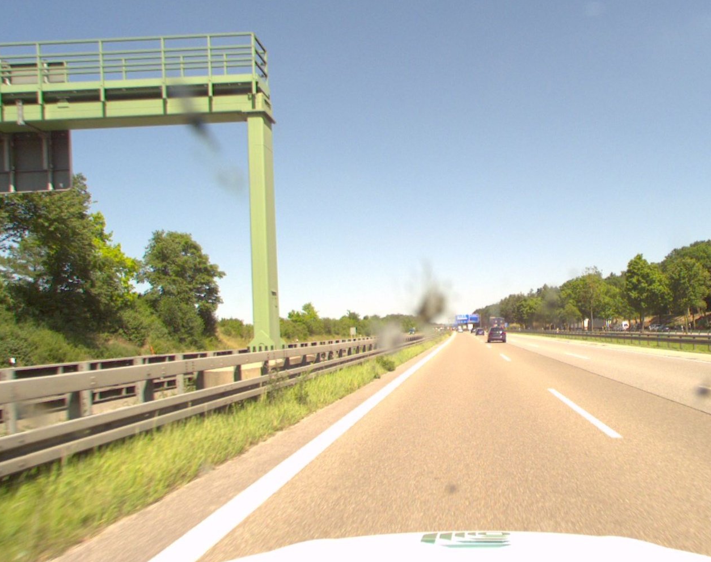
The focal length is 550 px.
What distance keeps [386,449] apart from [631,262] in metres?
69.3

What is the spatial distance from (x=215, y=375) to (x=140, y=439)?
17.3 feet

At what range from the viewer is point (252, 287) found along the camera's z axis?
13.7m

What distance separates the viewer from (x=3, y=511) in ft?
14.9

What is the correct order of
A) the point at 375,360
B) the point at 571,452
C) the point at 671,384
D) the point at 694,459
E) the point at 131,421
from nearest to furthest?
the point at 694,459
the point at 571,452
the point at 131,421
the point at 671,384
the point at 375,360

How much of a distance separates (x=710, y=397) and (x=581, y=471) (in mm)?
6427

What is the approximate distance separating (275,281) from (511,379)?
6.86 m

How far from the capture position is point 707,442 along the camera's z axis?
5964 millimetres

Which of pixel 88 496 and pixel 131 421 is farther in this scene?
pixel 131 421

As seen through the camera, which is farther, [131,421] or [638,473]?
[131,421]

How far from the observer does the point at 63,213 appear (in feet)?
125

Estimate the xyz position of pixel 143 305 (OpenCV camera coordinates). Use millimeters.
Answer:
(-19192, 2553, 56748)

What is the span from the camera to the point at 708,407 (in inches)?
336

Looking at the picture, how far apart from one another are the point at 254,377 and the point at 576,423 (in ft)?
17.7

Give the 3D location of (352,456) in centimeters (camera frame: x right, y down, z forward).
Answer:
(1, 206, 651)

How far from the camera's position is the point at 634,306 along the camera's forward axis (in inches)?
2612

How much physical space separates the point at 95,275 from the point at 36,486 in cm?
4512

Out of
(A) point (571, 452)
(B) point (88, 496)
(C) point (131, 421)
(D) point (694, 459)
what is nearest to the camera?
(B) point (88, 496)

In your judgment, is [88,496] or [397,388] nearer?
[88,496]

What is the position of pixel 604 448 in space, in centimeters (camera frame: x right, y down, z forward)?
(302, 199, 610)

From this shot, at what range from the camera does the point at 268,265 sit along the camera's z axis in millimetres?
13884

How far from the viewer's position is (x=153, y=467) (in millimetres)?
5563

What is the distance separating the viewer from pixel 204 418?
24.6 ft
